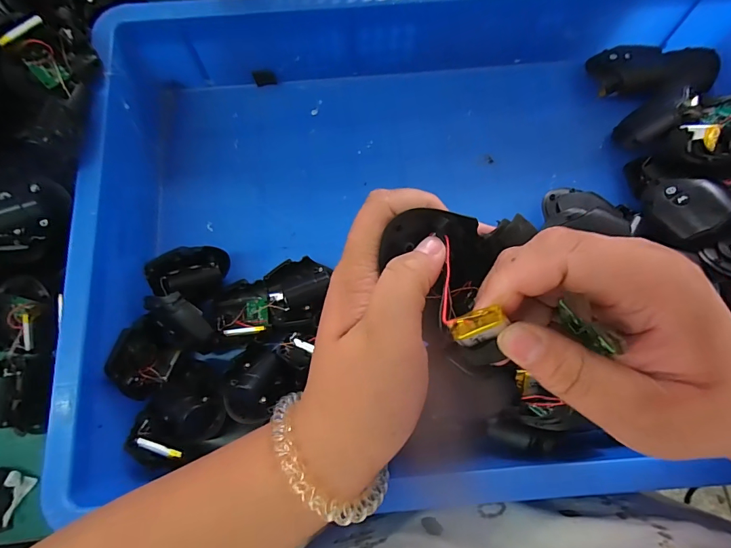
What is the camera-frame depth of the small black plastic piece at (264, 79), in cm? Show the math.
Opposite edges: (252, 77), (277, 78)
Actual size across the view ≈ 2.3 cm
Size in pixels = √((277 − 252)² + (78 − 77)²) = 25 px
Focal length ≈ 390 px
Distance from the camera = focal length × actual size / size in pixels = 390 × 2.3 / 25 = 35.9 cm
